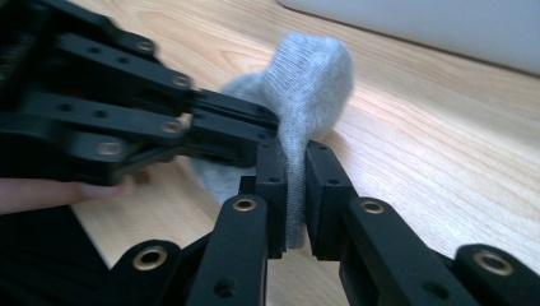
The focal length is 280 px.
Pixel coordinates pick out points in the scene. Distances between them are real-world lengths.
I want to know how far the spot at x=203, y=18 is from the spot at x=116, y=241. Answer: The spot at x=203, y=18 and the spot at x=116, y=241 are 192 mm apart.
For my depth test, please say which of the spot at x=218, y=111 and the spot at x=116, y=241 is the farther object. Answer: Ranking the spot at x=218, y=111 and the spot at x=116, y=241 by depth, the farther comes out as the spot at x=116, y=241.
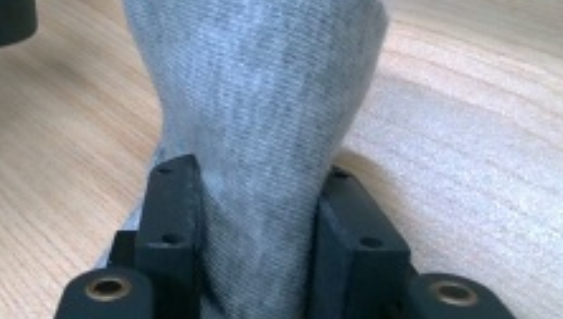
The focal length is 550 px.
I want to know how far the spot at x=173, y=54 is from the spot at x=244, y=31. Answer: The spot at x=173, y=54 and the spot at x=244, y=31 are 14 mm apart.
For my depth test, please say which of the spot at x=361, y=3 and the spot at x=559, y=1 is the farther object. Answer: Ranking the spot at x=361, y=3 and the spot at x=559, y=1 by depth, the farther comes out as the spot at x=559, y=1.
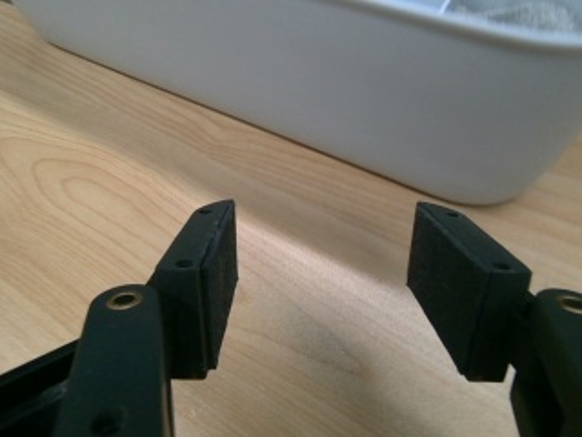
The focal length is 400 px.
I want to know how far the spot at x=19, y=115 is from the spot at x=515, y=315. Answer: The spot at x=19, y=115 and the spot at x=515, y=315 are 239 mm apart.
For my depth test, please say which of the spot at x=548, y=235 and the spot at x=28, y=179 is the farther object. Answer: Ranking the spot at x=548, y=235 and the spot at x=28, y=179 by depth, the farther comes out as the spot at x=28, y=179.
